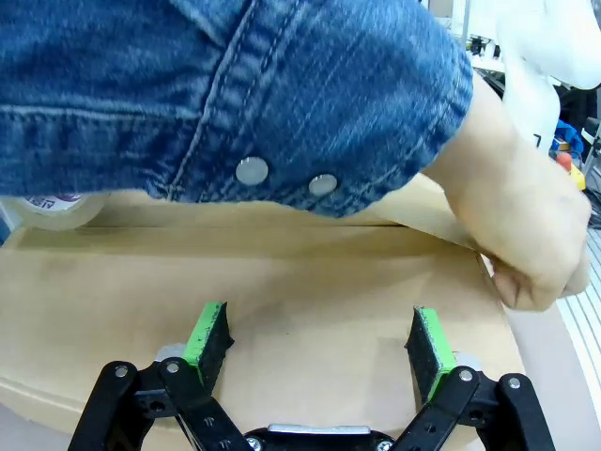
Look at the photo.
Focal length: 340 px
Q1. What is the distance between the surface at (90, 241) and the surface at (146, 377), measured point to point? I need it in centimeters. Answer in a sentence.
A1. A straight line from the surface at (90, 241) to the surface at (146, 377) would be 14.7 centimeters long.

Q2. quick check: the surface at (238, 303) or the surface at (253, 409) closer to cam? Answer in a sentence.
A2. The nearer to the camera, of the surface at (238, 303) and the surface at (253, 409), is the surface at (253, 409).

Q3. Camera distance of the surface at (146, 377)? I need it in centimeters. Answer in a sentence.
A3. The distance from the camera to the surface at (146, 377) is 9.9 centimeters.

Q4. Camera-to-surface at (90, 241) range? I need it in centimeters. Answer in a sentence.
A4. The range from the camera to the surface at (90, 241) is 20.4 centimeters.

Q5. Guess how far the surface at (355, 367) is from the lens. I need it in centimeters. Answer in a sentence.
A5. The distance between the lens and the surface at (355, 367) is 13.7 centimeters.

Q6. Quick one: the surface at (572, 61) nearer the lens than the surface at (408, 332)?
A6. no

